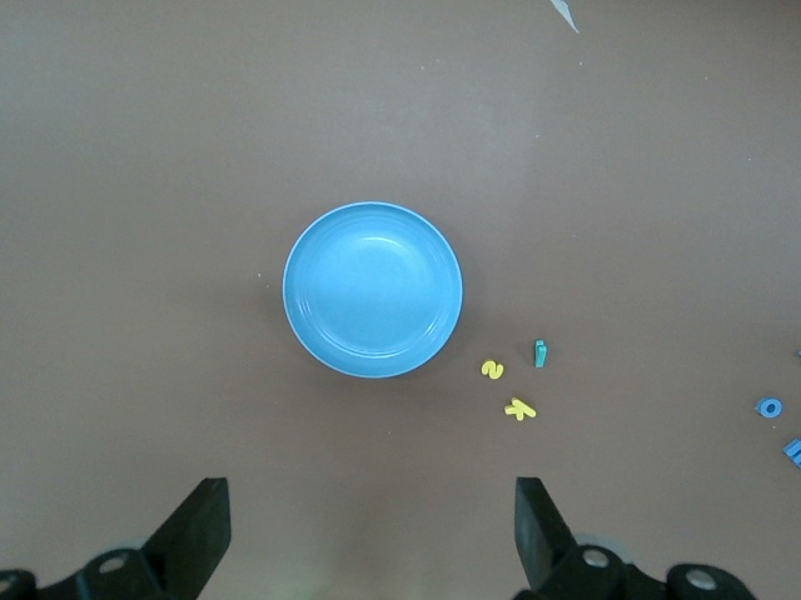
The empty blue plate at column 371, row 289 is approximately 20cm in width.
